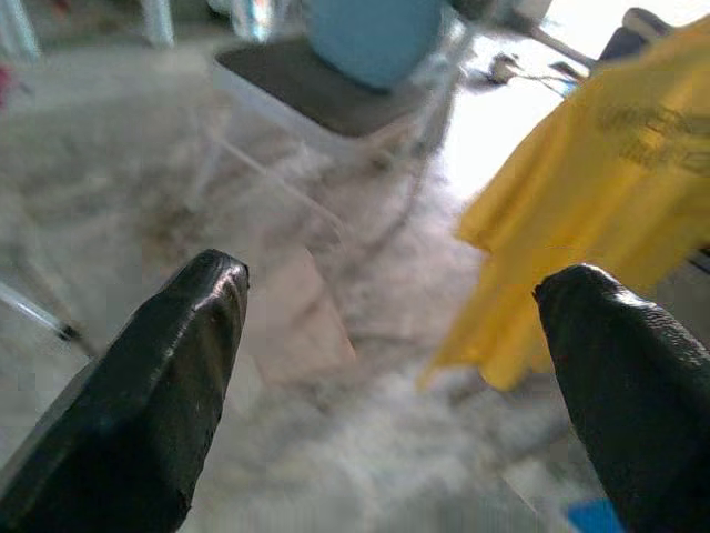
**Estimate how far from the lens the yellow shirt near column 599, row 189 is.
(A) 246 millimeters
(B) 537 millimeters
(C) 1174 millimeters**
B

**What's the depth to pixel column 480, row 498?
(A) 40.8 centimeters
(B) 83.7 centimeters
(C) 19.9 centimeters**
B

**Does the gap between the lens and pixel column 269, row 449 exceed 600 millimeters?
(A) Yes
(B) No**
A

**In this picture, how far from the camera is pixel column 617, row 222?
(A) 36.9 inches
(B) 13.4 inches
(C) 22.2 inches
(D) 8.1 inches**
C

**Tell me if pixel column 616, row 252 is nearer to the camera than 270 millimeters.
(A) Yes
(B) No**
B

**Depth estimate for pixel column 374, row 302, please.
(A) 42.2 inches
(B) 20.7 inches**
A

